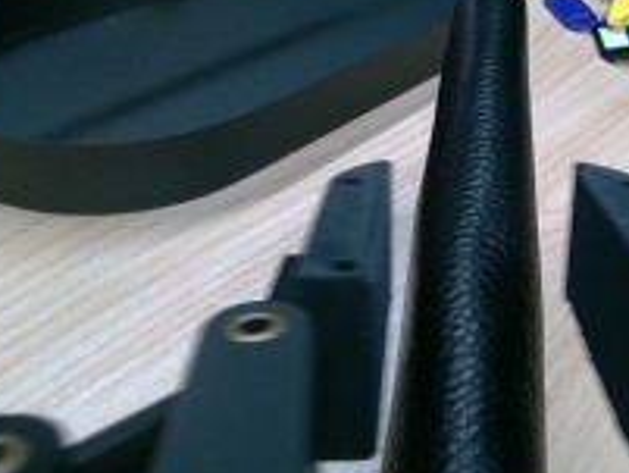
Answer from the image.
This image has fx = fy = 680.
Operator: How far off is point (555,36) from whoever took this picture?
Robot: around 36.4 centimetres
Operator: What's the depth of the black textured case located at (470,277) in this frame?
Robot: around 9.3 centimetres
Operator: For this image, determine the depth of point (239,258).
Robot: around 23.6 centimetres
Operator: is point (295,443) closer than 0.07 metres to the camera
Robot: yes
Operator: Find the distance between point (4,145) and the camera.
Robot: around 23.3 centimetres
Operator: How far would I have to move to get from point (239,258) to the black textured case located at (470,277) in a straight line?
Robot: around 15.0 centimetres
